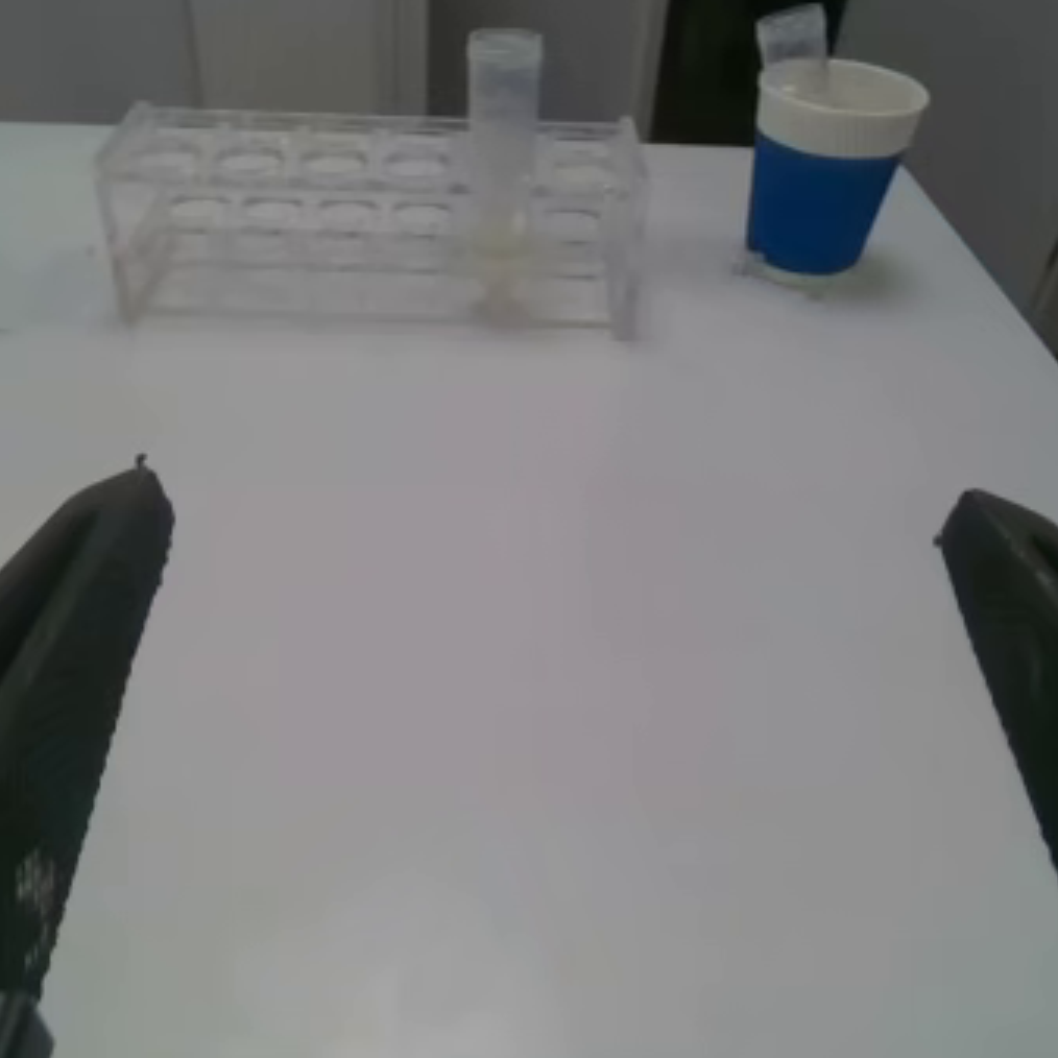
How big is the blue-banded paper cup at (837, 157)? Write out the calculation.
Actual size ≈ 10.7 cm
Opposite edges: (826, 277), (847, 59)
Size in the image = sqrt((847 - 826)^2 + (277 - 59)^2) = 219 px
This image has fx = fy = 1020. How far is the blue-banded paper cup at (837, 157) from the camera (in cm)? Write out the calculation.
Depth = focal length * actual size / size in the image = 1020 * 10.7 / 219 = 49.8 cm
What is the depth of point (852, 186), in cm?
47.5
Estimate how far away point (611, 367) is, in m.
0.452
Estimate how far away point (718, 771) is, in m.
0.296
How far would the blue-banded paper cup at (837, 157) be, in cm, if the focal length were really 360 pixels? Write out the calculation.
Depth = focal length * actual size / size in the image = 360 * 10.7 / 219 = 17.6 cm
